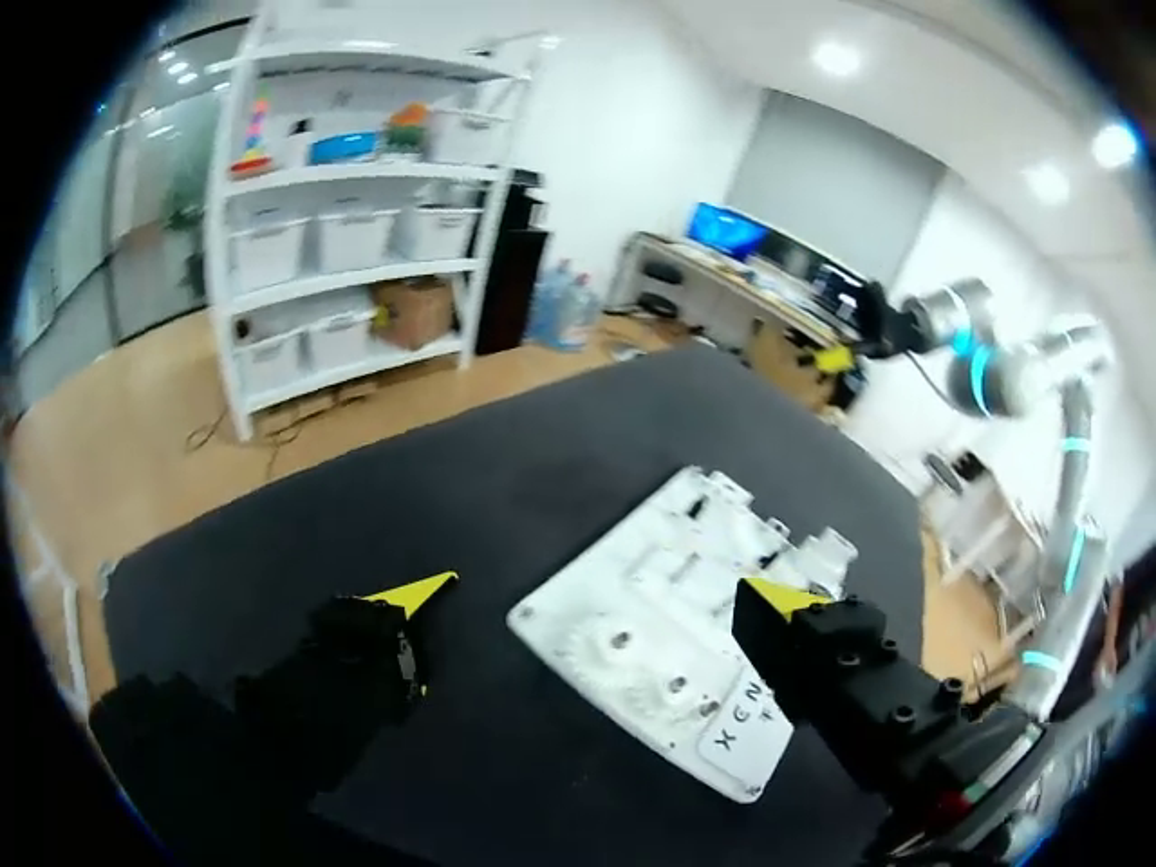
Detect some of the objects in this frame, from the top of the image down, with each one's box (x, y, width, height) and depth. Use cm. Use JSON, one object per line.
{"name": "white storage bin", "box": [428, 108, 80, 58], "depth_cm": 98.3}
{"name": "computer monitor", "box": [686, 202, 83, 60], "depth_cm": 255.4}
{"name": "white storage bin", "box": [318, 202, 81, 71], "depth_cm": 98.0}
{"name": "white storage bin", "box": [396, 208, 86, 54], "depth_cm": 116.3}
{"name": "wooden desk", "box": [609, 233, 249, 114], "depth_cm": 250.3}
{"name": "plastic water bottle", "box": [524, 258, 49, 85], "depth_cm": 201.0}
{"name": "white storage shelf", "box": [229, 258, 251, 58], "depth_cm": 94.1}
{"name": "plastic water bottle", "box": [549, 275, 52, 77], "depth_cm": 195.8}
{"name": "cardboard box", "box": [370, 278, 83, 72], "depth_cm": 137.6}
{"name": "white storage bin", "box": [309, 311, 65, 59], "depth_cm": 121.5}
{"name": "white storage shelf", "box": [246, 332, 216, 82], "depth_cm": 140.1}
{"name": "white plastic panel", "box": [508, 468, 285, 334], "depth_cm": 28.2}

